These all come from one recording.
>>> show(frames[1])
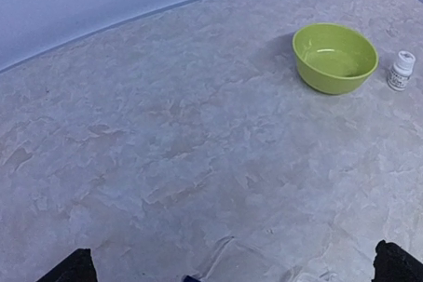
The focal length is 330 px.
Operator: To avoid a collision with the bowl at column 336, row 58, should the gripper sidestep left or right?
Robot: left
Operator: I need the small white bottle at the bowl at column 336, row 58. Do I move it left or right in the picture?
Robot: left
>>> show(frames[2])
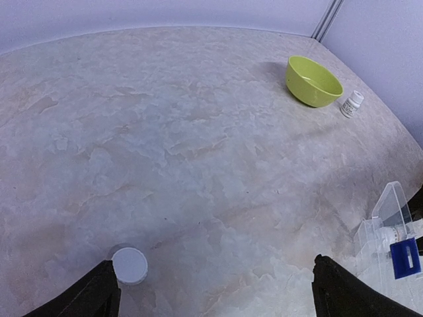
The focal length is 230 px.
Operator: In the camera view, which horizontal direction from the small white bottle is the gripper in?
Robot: left
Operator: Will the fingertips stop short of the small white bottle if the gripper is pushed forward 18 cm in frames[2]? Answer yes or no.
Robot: yes
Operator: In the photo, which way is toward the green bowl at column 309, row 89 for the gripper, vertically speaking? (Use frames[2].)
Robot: up
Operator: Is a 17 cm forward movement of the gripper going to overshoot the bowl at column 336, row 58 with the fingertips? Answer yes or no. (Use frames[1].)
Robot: no
